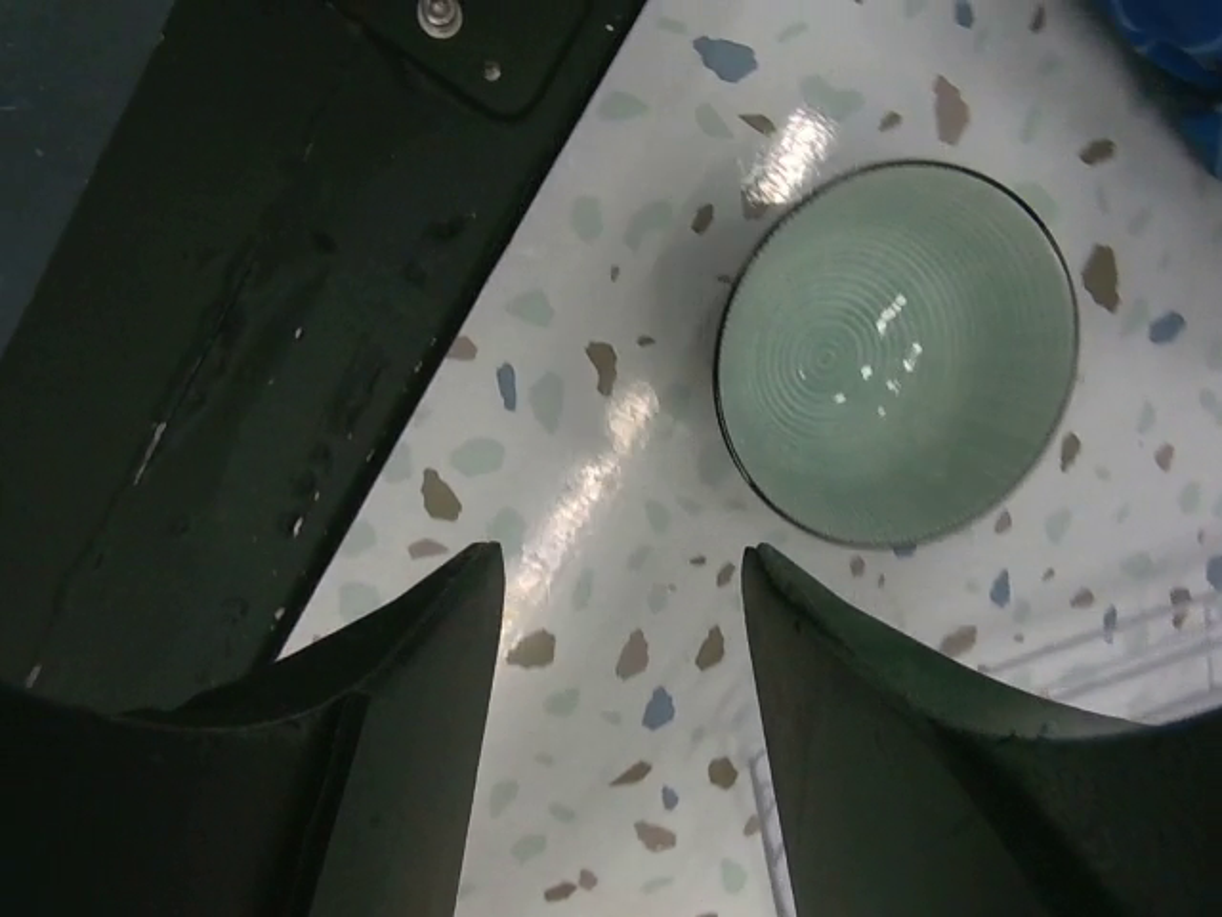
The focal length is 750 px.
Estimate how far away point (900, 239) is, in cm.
25.6
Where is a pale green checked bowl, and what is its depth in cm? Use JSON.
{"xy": [898, 344], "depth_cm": 27.6}
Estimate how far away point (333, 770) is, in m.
0.066
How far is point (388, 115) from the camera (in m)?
0.231
